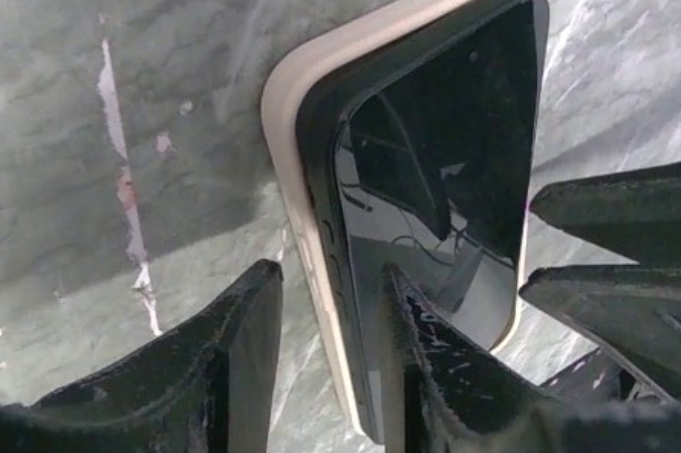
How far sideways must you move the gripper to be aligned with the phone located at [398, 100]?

right: 1.5 centimeters

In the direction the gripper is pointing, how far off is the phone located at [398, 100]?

2.2 centimeters

